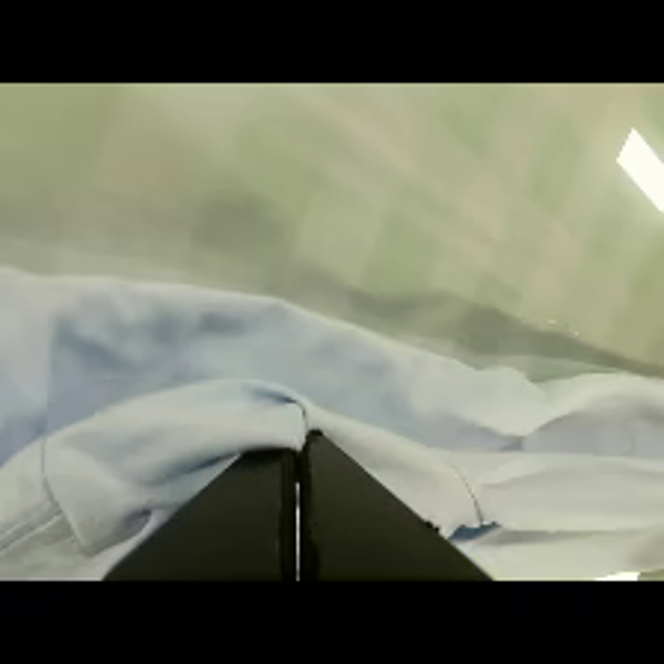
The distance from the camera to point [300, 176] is ten inches.
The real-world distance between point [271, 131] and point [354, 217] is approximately two inches.
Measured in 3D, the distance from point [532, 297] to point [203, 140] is eight inches.
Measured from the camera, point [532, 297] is fourteen inches away.
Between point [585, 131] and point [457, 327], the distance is five inches.
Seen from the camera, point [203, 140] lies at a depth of eight inches.
